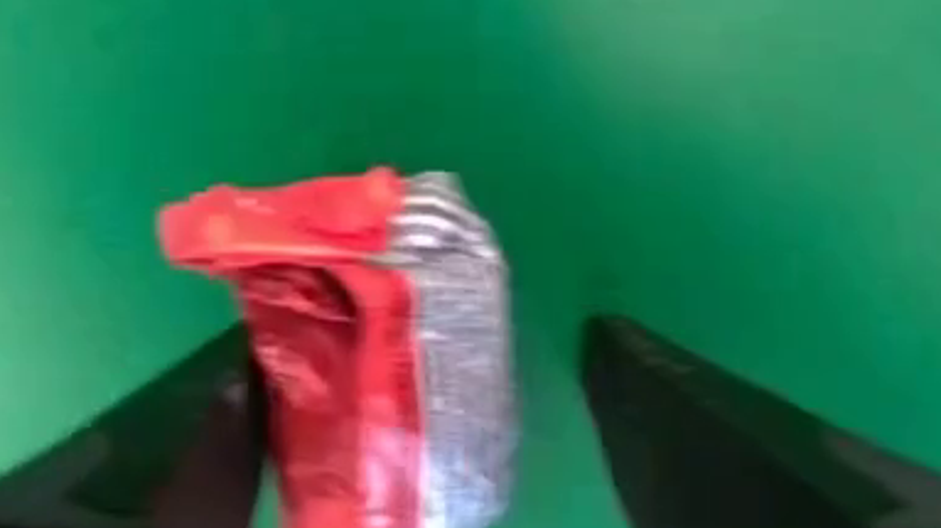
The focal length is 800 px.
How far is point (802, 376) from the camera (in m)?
0.102
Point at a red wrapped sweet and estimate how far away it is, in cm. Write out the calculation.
Location: (362, 391)
Edge pixels: (269, 437), (512, 359)
Size in the image = √((512 − 269)² + (437 − 359)²) = 255 px
Actual size ≈ 2.9 cm
Distance = focal length × actual size / size in the image = 800 × 2.9 / 255 = 9.1 cm
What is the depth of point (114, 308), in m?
0.104
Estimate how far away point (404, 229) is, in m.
0.080
